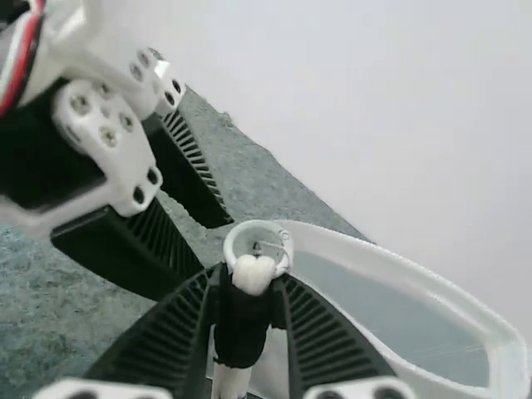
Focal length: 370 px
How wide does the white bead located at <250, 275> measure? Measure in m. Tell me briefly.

Roughly 0.013 m.

